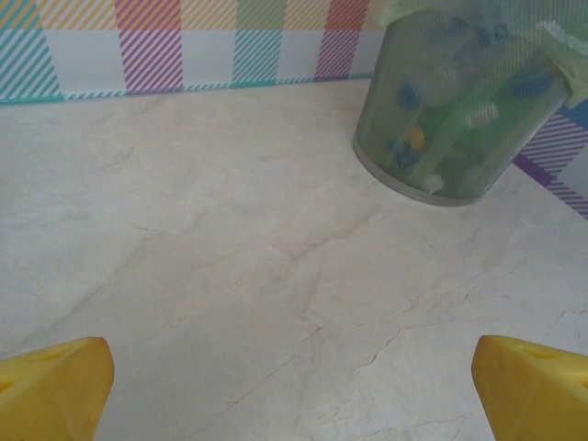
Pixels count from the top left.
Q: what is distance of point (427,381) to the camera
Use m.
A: Roughly 0.310 m.
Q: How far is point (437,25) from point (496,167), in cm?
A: My estimate is 20.0 cm.
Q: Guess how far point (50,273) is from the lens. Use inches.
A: Maybe 12.3 in.
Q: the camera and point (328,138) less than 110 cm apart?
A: yes
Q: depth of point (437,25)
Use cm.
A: It's about 35.8 cm away.
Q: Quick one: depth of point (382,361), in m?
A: About 0.315 m from the camera.
